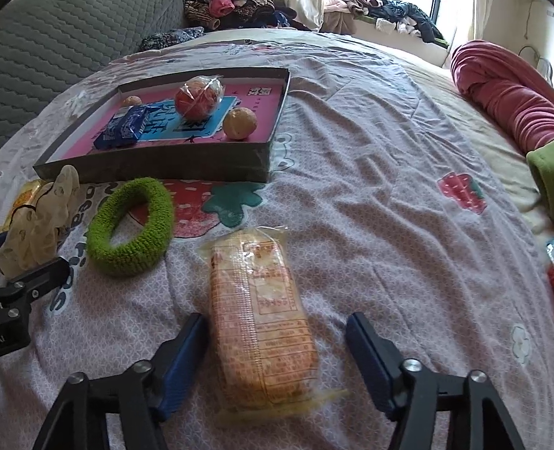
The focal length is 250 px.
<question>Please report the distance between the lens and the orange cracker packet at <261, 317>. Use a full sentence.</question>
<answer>From the viewpoint of this photo, the orange cracker packet at <261, 317> is 3.4 inches away.</answer>
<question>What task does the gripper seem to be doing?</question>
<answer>It seems to be reaching to pick up the clear-wrapped packet between its fingers.</answer>
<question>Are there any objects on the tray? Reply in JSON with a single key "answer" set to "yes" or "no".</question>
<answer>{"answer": "yes"}</answer>
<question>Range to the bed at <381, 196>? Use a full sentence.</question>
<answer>Relative to the camera, the bed at <381, 196> sits at a depth of 7.0 inches.</answer>
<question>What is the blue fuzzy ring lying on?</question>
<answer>The fuzzy ring is green, not blue, and it is lying on a patterned grey bedsheet.</answer>
